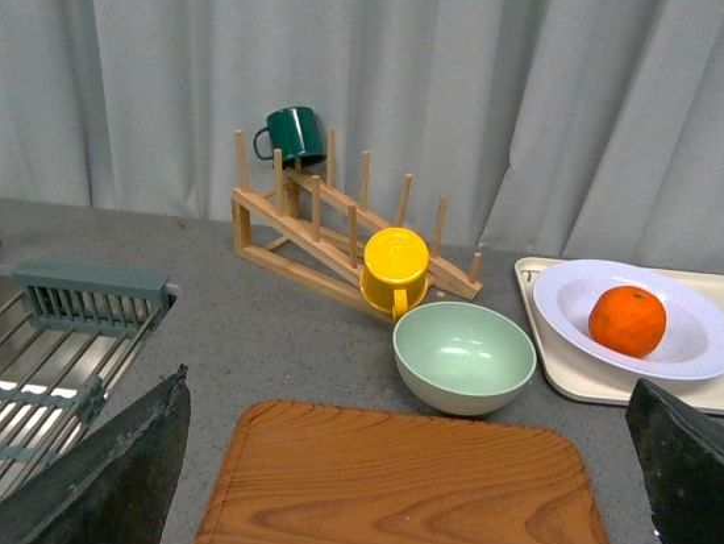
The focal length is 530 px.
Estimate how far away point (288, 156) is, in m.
0.712
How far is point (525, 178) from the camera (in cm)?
71.8
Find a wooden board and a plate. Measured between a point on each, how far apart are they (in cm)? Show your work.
Wooden board: pixel (398, 514), depth: about 40.6 cm
Plate: pixel (699, 348), depth: about 59.6 cm
Difference across the image: about 37.7 cm
Depth difference = 59.6 - 40.6 = 19.0 cm
Distance = sqrt(difference across the image^2 + depth difference^2) = sqrt(37.7^2 + 19.0^2) = 42.2 cm
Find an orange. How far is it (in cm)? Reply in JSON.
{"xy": [627, 322], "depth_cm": 55.2}
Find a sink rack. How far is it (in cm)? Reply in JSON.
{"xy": [41, 356], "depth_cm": 64.5}
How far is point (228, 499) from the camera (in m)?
0.408
